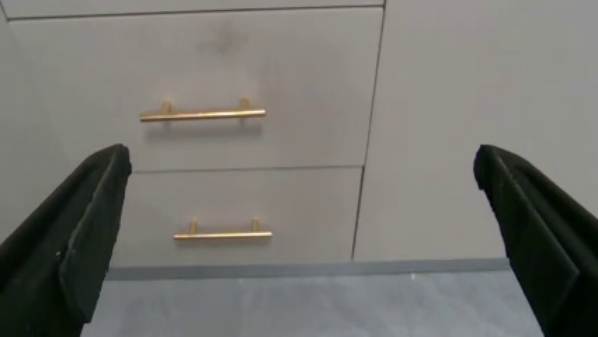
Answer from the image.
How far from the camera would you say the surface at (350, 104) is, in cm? I'd estimate 56.2 cm.
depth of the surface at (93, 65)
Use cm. 50.7 cm from the camera.
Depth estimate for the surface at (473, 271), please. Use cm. 86.2 cm from the camera.
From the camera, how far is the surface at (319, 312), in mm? It's 805 mm away.
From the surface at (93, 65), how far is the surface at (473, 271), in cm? Straight line: 72.1 cm.
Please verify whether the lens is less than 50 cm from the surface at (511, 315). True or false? False
